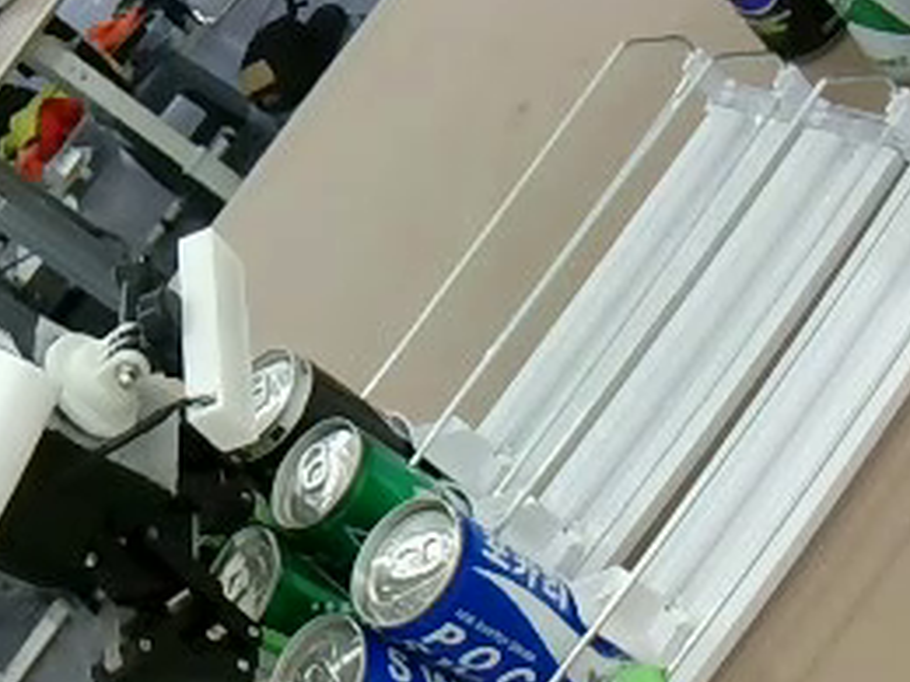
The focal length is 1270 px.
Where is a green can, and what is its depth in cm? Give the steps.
Pixel: (341, 480)
Edges: (301, 548), (383, 448)
Apparent span = sqrt((383 - 301)^2 + (548 - 448)^2) = 129 px
True span: about 5.3 cm
Distance = focal length * true span / apparent span = 1270 * 5.3 / 129 = 52.2 cm
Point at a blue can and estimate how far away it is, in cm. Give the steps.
Pixel: (449, 596)
Edges: (367, 537), (559, 671)
Apparent span = sqrt((559 - 367)^2 + (671 - 537)^2) = 234 px
True span: about 8.7 cm
Distance = focal length * true span / apparent span = 1270 * 8.7 / 234 = 47.2 cm
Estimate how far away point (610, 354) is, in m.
0.64
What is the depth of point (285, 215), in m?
1.02
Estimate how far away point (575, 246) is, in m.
0.71
